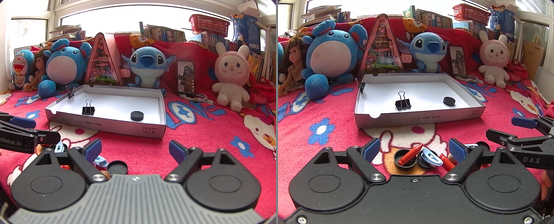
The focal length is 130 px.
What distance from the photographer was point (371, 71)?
442 mm

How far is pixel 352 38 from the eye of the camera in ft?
1.230

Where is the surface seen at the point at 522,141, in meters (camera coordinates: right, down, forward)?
(0.128, 0.039, 0.111)

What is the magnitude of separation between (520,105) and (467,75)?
0.292 meters

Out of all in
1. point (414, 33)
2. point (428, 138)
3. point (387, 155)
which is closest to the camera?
point (387, 155)

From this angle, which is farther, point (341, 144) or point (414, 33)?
point (414, 33)

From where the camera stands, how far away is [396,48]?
40.9cm

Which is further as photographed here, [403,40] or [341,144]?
[403,40]

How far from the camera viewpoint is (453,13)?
59.0 centimetres

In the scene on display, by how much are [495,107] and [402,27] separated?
1.567 feet

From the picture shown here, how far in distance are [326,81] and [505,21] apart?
95.1 cm

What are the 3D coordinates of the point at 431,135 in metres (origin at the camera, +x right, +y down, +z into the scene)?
(0.031, 0.051, 0.239)

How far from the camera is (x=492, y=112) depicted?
1.087 feet

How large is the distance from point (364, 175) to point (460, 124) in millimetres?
252

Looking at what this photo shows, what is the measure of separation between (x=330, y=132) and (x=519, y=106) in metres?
0.612

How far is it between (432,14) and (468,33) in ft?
0.676

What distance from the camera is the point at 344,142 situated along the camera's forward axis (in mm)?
195

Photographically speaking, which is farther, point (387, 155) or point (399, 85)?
point (399, 85)

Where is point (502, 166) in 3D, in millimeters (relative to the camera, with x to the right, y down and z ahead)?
(54, 36, 60)

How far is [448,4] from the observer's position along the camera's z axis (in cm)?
58.1

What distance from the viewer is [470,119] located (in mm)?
297

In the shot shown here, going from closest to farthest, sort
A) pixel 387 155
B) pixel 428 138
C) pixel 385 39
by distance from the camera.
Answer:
pixel 387 155 → pixel 428 138 → pixel 385 39

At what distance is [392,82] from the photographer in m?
0.424
